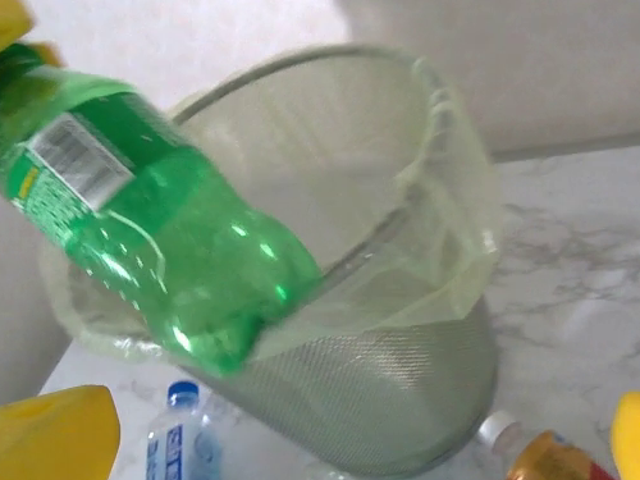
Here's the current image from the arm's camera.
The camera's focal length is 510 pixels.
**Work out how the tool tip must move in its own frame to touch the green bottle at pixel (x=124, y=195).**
left 7.6 centimeters / up 1.3 centimeters / forward 7.7 centimeters

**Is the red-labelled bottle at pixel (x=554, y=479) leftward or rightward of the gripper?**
right

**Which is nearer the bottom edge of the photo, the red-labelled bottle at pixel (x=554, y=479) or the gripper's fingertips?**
the red-labelled bottle at pixel (x=554, y=479)

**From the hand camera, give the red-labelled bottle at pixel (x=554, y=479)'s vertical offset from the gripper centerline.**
down 22.8 centimeters

